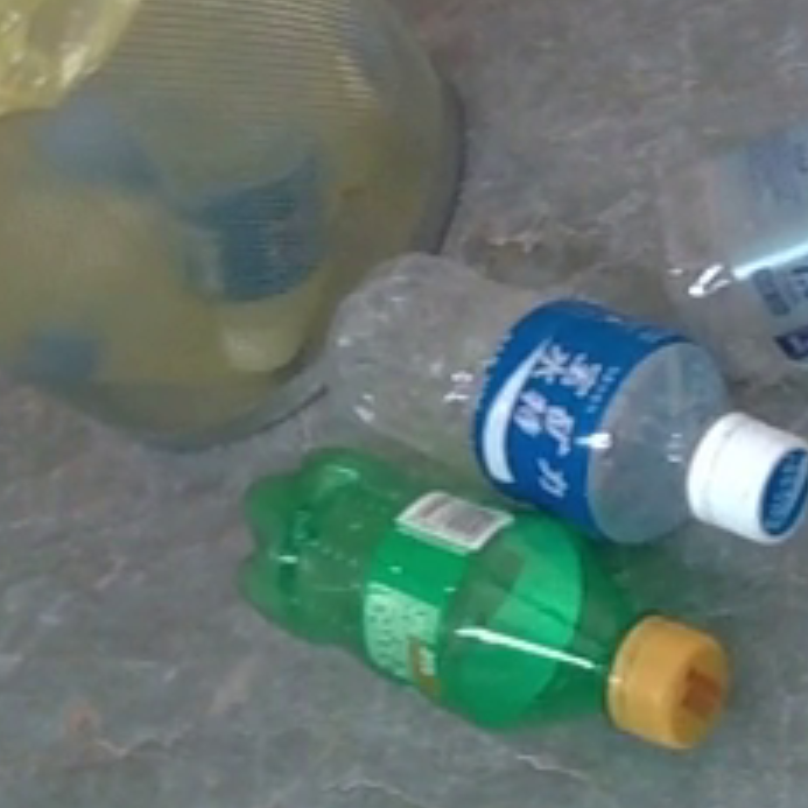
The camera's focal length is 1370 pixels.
Q: What gripper opening do I need for the green bottle near (470, 599) in cm? Leave out the unit.
A: 5.7
Q: For this image, determine the depth of the green bottle near (470, 599). Give it in cm. Leave out the unit.
A: 36.7
